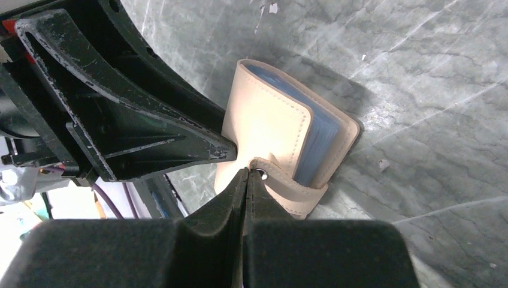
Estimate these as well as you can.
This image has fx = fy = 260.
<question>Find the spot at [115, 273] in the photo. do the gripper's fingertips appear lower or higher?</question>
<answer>higher</answer>
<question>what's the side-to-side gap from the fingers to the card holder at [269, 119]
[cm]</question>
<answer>1.1 centimeters to the right</answer>
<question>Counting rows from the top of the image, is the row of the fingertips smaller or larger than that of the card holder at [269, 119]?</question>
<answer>larger</answer>
